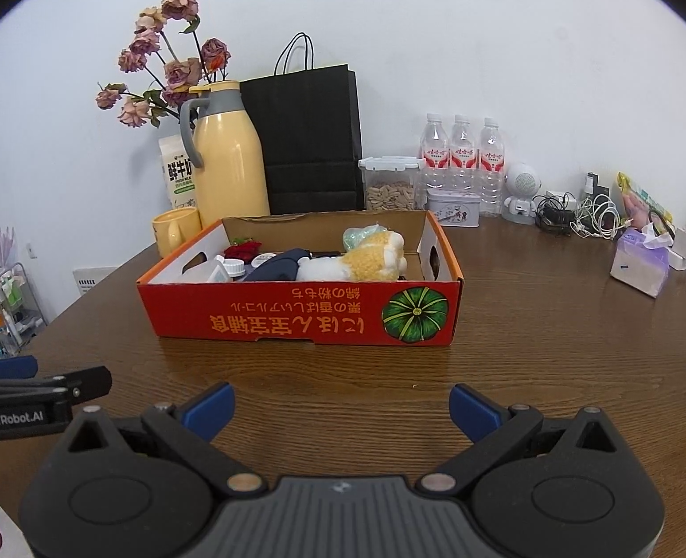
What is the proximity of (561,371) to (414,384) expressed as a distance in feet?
0.48

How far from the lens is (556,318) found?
0.33m

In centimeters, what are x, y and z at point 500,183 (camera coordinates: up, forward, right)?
(21.9, 65.5, 35.0)

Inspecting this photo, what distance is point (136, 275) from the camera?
0.52 meters

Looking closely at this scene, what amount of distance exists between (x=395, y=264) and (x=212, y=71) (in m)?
0.49

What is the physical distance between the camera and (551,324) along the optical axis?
1.052 ft

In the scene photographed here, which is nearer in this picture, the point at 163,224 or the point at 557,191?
the point at 163,224

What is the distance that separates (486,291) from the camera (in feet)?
1.30

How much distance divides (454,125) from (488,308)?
48.8 cm

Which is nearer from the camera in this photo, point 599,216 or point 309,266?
point 309,266

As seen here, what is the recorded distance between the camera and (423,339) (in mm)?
298

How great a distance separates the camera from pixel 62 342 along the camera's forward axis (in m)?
0.34

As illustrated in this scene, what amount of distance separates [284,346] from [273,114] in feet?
1.72

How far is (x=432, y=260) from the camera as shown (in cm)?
39.8

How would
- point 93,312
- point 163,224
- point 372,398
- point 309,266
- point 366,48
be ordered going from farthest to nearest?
point 366,48
point 163,224
point 93,312
point 309,266
point 372,398

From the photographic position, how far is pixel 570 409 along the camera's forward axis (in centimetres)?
21.2

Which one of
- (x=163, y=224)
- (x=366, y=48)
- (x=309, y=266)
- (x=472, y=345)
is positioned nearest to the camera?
(x=472, y=345)

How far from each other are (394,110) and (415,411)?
0.66 m

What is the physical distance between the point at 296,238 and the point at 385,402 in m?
0.33

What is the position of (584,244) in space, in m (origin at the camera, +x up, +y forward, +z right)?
(0.085, 0.551, 0.500)

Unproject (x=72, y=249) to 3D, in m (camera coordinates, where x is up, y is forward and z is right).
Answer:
(0.156, 1.031, -1.127)

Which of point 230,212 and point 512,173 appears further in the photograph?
point 512,173

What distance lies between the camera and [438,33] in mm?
565
